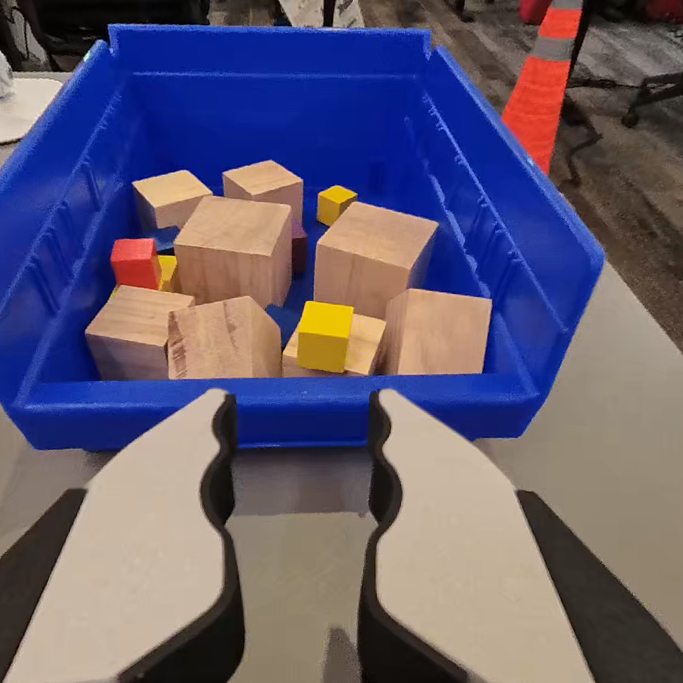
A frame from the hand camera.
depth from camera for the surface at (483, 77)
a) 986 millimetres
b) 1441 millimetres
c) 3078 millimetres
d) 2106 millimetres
c
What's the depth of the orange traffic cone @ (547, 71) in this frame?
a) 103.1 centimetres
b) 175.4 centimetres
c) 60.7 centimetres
b
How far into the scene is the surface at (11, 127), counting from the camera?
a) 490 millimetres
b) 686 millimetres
a
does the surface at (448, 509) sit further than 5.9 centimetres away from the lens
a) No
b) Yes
b
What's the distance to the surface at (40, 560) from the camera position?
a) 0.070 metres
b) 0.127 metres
a
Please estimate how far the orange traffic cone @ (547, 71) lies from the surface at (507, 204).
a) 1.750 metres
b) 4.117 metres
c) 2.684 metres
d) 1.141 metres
a
